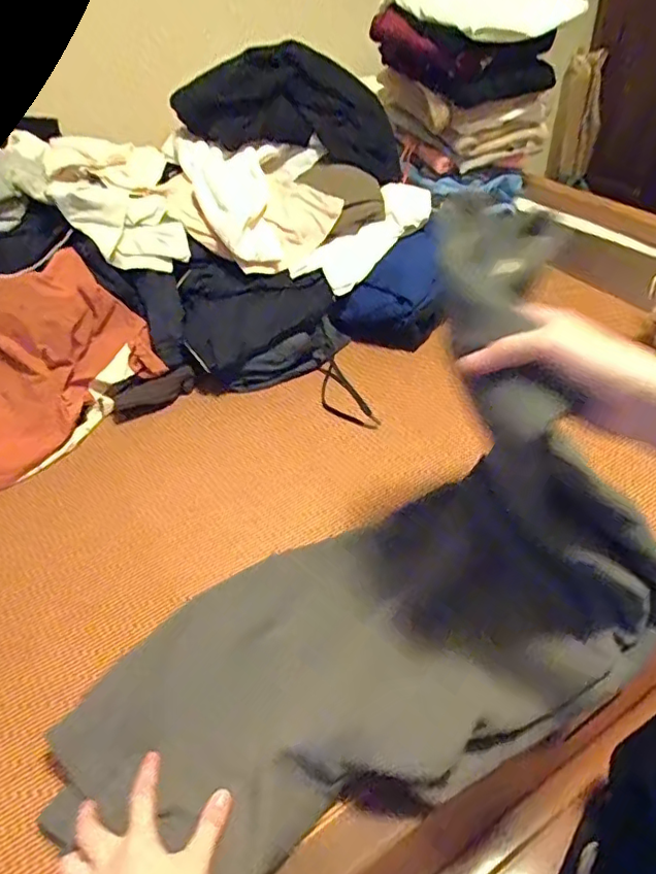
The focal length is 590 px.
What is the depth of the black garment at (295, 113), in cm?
99.1
